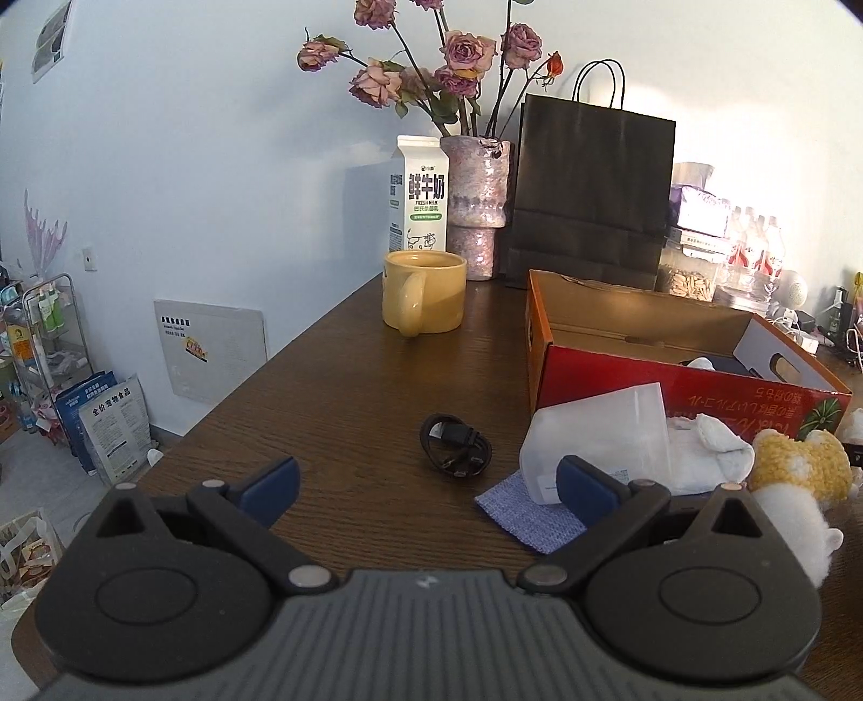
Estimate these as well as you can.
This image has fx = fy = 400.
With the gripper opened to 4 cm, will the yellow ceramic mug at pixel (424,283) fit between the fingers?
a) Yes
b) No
b

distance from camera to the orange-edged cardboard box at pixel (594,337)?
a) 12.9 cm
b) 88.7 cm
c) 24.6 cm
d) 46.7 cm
d

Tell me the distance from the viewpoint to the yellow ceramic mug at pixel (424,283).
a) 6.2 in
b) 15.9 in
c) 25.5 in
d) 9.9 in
b

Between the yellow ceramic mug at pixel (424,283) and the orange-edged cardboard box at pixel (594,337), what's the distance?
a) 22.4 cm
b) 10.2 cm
a

